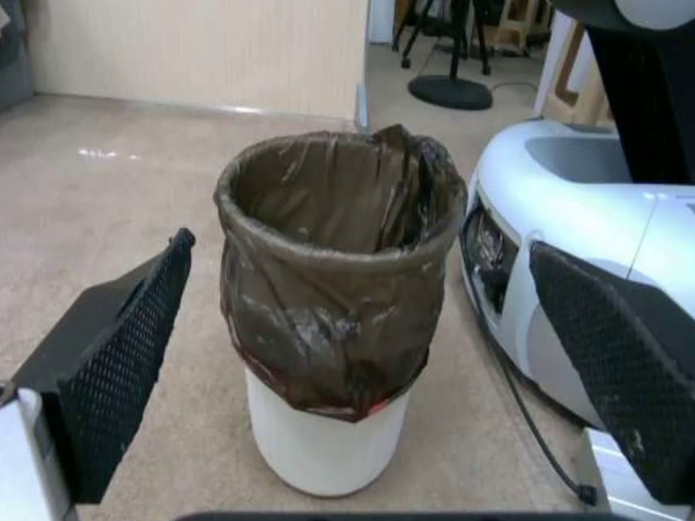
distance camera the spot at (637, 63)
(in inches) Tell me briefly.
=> Somewhere near 22.0in.
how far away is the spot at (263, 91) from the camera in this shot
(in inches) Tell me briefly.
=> Approximately 57.2in.
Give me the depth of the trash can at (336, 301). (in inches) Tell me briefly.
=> Roughly 13.0in.
